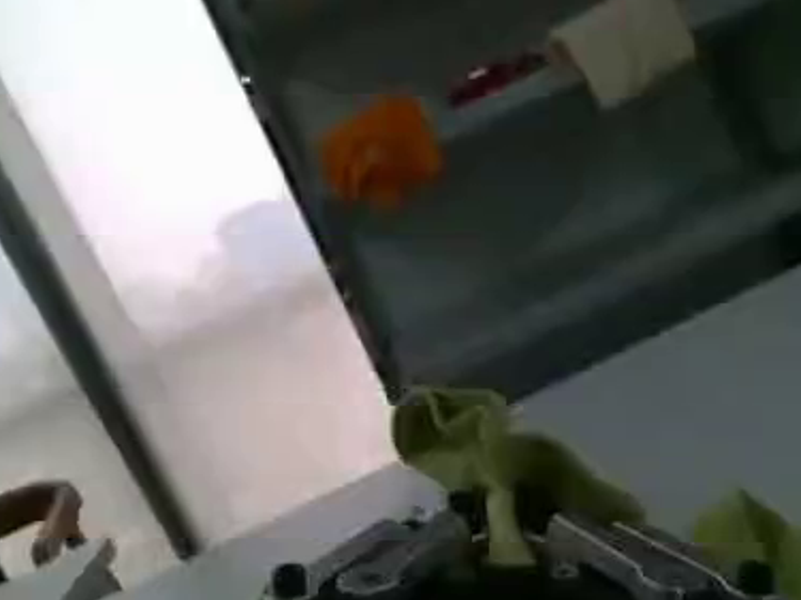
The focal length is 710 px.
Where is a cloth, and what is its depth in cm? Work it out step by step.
Position in the image: (629, 41)
Opposite edges: (582, 70), (682, 13)
Apparent span = sqrt((682 - 582)**2 + (70 - 13)**2) = 115 px
Actual span ~ 19.7 cm
Distance = focal length * actual span / apparent span = 710 * 19.7 / 115 = 121.6 cm
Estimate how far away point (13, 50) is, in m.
1.576
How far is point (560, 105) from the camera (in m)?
1.519
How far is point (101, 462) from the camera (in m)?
1.771
